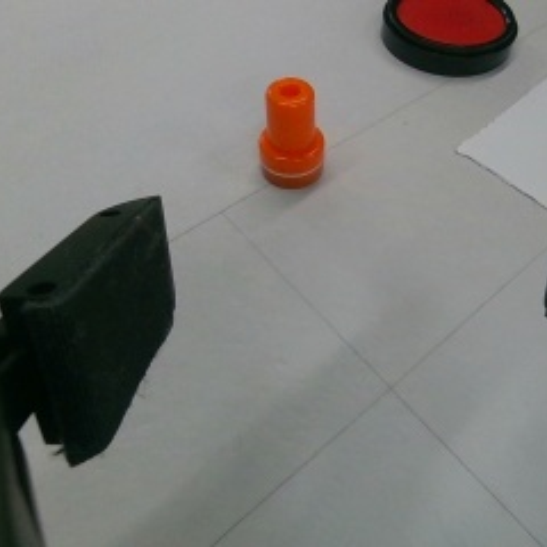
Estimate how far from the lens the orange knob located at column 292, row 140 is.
roughly 184 mm

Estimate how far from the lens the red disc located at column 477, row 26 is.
roughly 248 mm

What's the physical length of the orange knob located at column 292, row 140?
roughly 40 mm

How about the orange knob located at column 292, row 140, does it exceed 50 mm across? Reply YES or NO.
NO

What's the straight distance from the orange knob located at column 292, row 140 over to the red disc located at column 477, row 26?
roughly 132 mm

